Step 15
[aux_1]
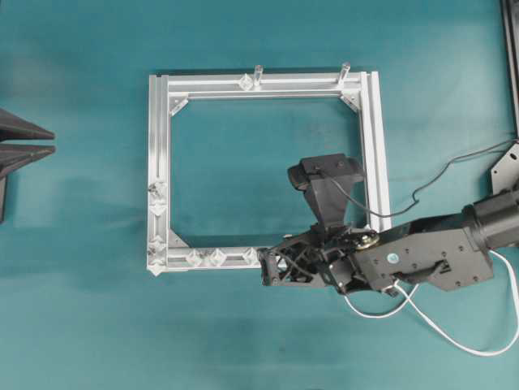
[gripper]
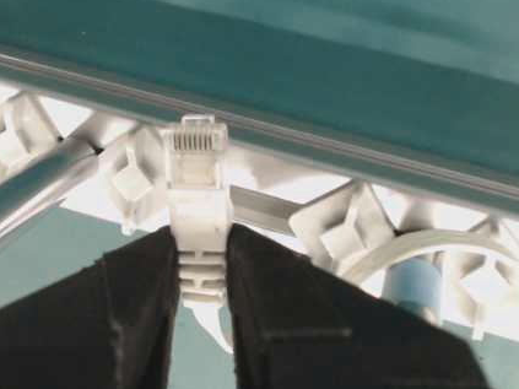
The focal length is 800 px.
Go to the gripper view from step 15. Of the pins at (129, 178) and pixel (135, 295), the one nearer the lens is pixel (135, 295).
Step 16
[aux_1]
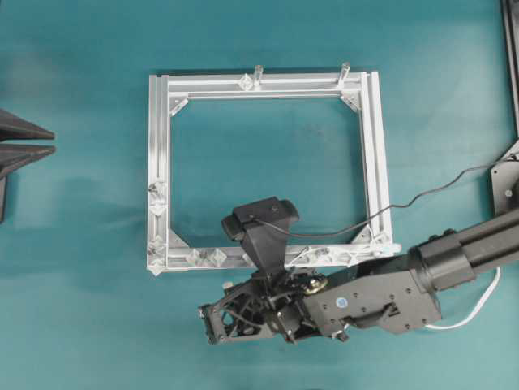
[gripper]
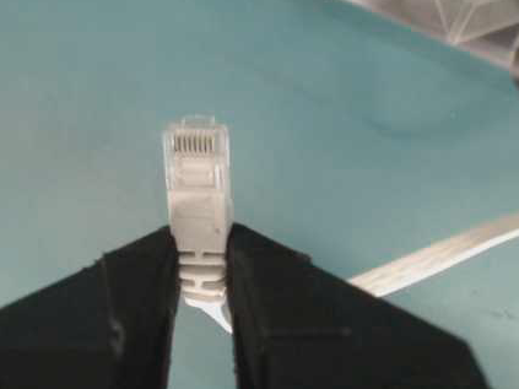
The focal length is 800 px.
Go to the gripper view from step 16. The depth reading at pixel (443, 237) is 8 inches.
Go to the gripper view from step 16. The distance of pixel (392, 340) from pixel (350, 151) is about 5 inches.
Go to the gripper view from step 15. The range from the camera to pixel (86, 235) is 9 inches.
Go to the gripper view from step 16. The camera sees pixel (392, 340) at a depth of 4 inches.
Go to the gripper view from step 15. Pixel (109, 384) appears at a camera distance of 3 inches.
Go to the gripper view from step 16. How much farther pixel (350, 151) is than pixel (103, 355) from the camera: 5 inches.
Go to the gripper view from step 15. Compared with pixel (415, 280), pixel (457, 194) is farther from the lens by 1 inch.
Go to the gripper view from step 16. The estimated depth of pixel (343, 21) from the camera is 8 inches.
